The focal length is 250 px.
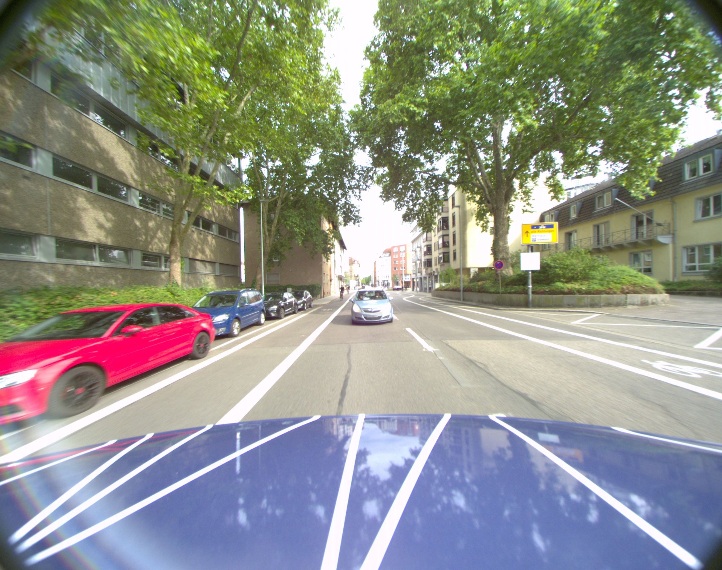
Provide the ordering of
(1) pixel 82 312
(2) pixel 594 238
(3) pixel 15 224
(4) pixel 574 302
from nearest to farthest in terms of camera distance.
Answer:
(1) pixel 82 312, (3) pixel 15 224, (4) pixel 574 302, (2) pixel 594 238

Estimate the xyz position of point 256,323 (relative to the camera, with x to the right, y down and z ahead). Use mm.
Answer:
(-4484, 1517, 10765)

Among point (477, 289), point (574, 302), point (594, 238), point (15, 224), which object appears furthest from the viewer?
point (594, 238)

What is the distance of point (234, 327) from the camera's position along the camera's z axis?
340 inches

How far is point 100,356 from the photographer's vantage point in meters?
3.78

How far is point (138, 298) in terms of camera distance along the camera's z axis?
33.5ft

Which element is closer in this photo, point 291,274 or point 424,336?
point 424,336

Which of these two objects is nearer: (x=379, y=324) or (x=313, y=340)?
(x=313, y=340)

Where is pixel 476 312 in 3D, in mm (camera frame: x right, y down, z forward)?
(6988, 1529, 15517)

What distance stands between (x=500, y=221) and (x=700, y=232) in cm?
1306

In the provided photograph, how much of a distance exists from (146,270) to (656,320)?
26726 millimetres

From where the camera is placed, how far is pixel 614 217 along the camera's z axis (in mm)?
23409

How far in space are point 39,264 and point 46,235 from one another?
1263 mm

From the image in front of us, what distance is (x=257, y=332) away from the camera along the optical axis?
1019 centimetres

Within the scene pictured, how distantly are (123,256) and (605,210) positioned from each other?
129 ft

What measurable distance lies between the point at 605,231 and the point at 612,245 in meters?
2.98

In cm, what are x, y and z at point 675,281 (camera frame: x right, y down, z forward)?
(2344, -46, 1900)

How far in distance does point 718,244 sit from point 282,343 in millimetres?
27767

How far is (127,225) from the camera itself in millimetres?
14828

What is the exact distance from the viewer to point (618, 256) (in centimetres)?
2297

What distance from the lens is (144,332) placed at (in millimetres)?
4623

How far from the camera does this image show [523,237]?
1478cm

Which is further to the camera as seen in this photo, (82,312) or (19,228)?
(19,228)
